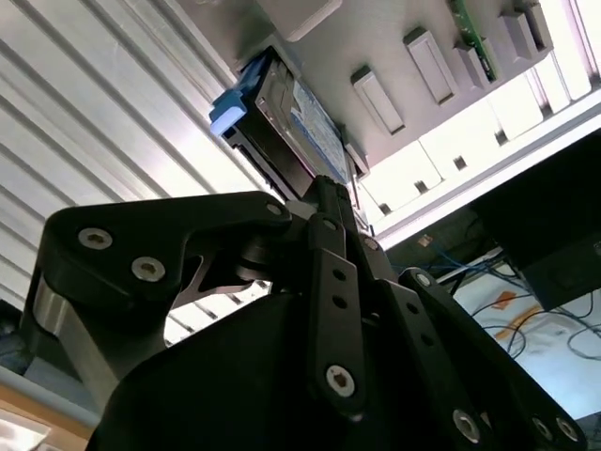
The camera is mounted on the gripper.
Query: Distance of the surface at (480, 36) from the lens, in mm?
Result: 254 mm
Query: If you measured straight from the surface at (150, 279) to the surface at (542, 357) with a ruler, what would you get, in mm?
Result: 1916 mm
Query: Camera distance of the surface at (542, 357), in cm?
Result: 156.5 cm
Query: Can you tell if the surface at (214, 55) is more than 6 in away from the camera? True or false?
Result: true
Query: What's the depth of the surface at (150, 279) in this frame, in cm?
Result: 7.3 cm
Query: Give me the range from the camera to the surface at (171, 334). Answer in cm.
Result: 46.1 cm
